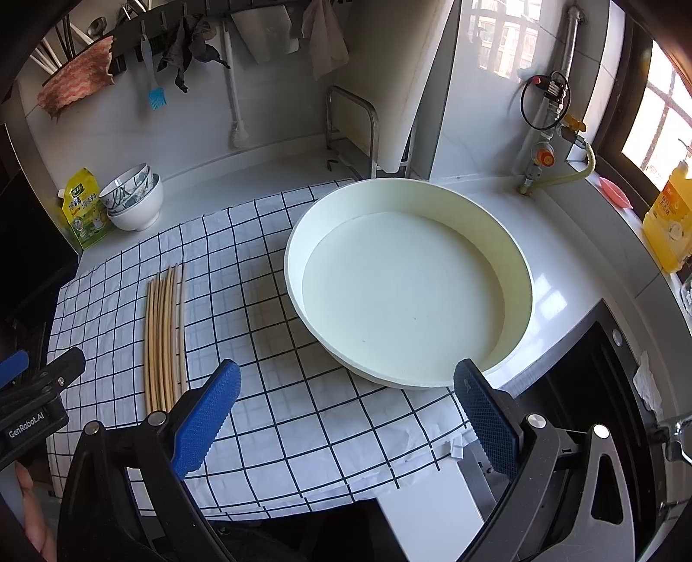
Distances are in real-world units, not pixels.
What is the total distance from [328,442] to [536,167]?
612 mm

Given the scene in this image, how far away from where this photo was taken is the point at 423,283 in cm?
32.2

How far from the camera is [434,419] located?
0.251 m

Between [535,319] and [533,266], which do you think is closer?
[535,319]

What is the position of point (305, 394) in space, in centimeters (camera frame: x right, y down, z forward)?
(-4.5, 10.7, 27.1)

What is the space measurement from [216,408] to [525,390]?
341mm

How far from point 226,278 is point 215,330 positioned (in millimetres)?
82

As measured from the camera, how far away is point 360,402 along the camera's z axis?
267mm

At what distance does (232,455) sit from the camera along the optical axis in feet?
0.744

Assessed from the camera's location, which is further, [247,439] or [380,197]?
[380,197]

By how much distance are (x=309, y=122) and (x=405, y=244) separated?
0.380 meters

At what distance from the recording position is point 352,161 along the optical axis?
1.596 feet

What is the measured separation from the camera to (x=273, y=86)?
0.397 metres

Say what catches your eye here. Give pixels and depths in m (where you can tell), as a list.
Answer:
- yellow oil bottle [668,221]
- cloth [277,415]: 0.257 m
- cream round basin [515,268]: 0.295 m

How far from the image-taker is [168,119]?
353mm

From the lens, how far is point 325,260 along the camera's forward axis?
33.9 centimetres

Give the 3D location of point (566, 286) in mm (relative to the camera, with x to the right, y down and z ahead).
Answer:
(395, -15, 360)

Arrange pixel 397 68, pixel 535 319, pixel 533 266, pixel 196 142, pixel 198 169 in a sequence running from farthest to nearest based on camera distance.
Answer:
pixel 198 169 → pixel 196 142 → pixel 533 266 → pixel 535 319 → pixel 397 68
